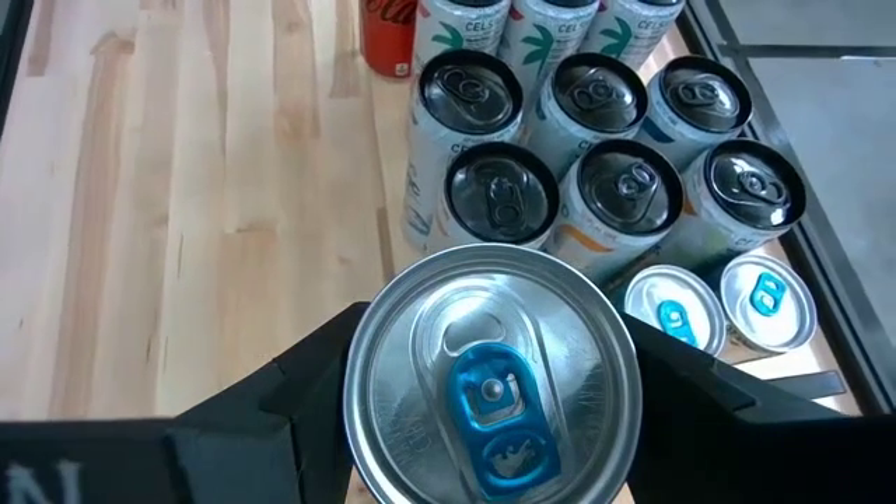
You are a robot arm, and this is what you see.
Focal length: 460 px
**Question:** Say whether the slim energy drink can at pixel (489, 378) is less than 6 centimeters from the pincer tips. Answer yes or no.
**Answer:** yes

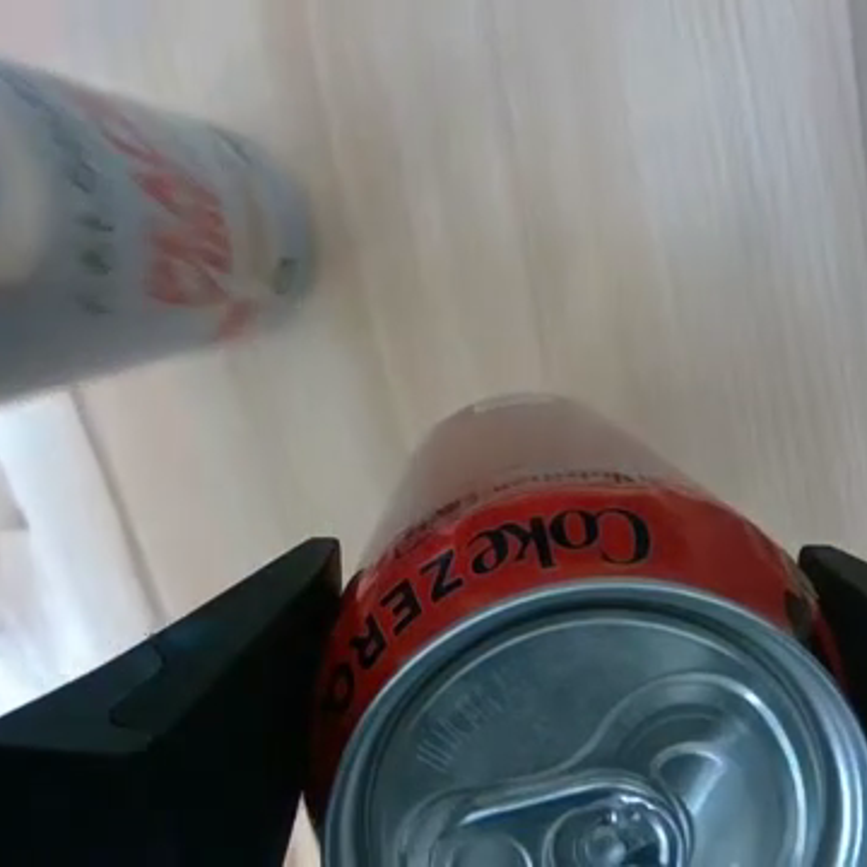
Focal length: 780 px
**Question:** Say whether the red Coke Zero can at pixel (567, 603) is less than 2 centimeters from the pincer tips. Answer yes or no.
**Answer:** no

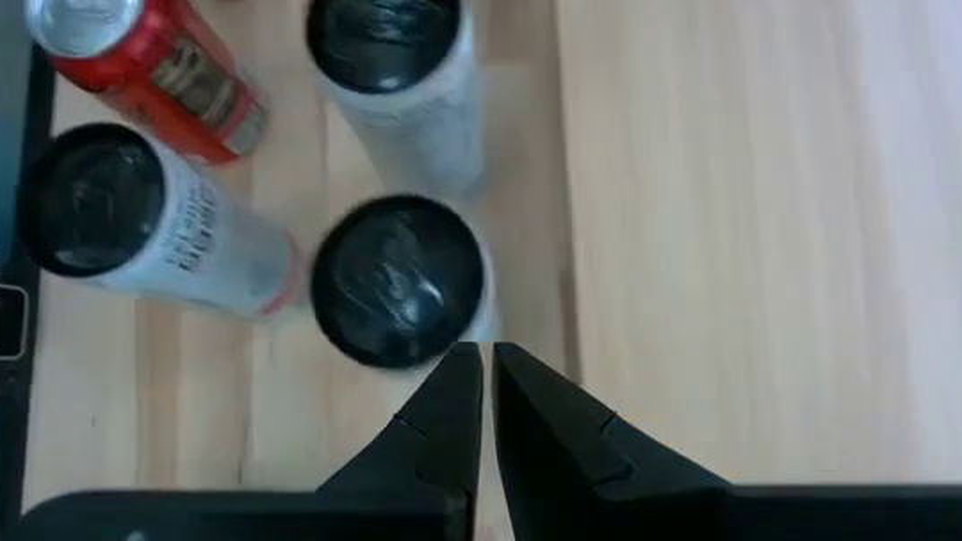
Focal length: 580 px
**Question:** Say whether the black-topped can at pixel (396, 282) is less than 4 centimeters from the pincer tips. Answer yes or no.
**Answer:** no

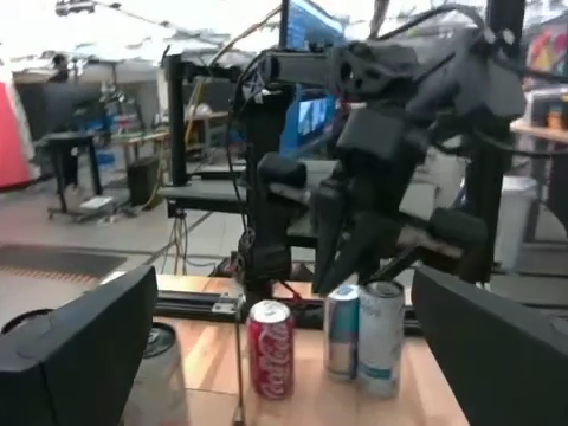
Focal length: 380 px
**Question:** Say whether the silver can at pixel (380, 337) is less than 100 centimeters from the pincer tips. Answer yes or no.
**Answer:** yes

